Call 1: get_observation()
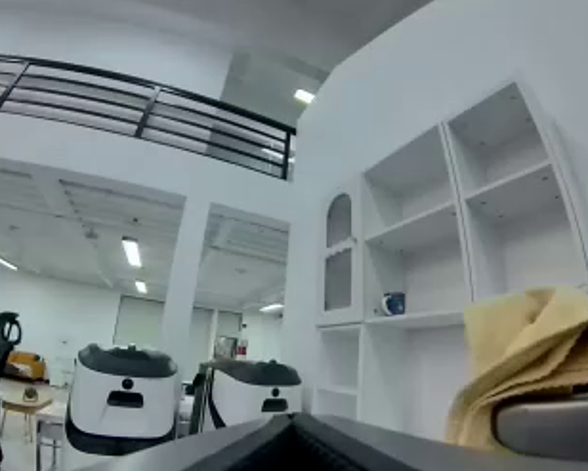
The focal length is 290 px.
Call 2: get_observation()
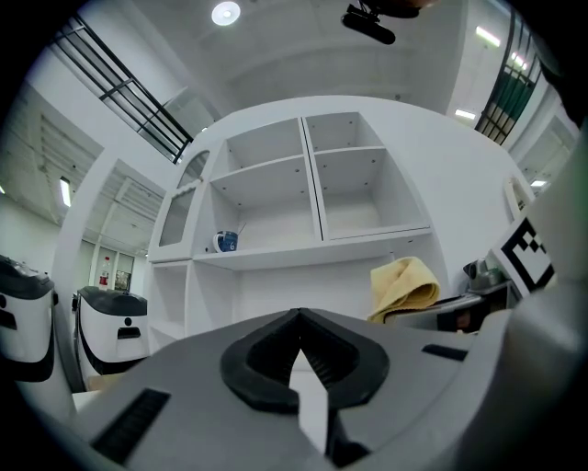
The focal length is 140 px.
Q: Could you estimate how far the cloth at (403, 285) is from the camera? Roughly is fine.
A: 12 centimetres
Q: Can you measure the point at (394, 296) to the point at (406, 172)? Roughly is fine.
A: 41 centimetres
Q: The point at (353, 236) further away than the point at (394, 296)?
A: yes
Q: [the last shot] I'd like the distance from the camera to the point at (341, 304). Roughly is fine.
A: 48 centimetres
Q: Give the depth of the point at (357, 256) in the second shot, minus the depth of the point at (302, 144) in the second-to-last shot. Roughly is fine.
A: -250 centimetres
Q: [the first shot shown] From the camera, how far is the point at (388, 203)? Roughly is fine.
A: 126 centimetres
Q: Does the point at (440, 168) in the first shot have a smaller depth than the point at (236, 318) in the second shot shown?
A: no
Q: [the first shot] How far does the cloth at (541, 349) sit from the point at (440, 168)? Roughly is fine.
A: 116 centimetres
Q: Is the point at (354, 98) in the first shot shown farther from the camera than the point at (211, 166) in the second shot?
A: yes
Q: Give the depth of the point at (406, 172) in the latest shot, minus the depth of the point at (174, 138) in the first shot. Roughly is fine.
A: -245 centimetres
